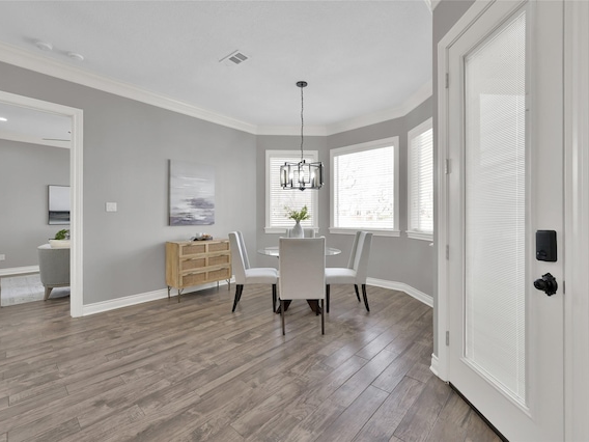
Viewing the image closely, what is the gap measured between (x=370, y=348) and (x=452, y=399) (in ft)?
2.60

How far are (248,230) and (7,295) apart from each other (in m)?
3.58

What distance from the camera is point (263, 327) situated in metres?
3.02

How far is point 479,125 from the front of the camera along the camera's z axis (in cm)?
172

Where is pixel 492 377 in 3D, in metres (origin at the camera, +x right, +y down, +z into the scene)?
(1.03, 0.82, 1.60)

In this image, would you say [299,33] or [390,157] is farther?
[390,157]

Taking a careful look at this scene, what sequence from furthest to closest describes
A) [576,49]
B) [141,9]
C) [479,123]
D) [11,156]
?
[11,156], [141,9], [479,123], [576,49]

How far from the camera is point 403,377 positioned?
6.92ft

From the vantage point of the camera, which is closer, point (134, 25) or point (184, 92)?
point (134, 25)

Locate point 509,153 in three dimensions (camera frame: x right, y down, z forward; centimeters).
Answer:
(105, -33, 149)

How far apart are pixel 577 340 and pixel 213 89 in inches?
159

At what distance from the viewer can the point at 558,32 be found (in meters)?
1.19

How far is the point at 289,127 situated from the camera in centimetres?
537

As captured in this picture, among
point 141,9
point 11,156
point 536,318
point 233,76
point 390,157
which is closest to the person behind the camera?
point 536,318

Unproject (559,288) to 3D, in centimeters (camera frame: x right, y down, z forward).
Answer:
(103, 26, 119)

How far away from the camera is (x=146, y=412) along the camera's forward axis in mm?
1683

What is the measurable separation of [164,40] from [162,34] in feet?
0.31

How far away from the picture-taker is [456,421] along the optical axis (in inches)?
64.8

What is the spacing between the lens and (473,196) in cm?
179

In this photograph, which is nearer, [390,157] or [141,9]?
[141,9]

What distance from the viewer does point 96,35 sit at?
267 centimetres

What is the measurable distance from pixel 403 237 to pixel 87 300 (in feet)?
13.9

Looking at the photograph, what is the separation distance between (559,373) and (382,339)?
1.65 meters
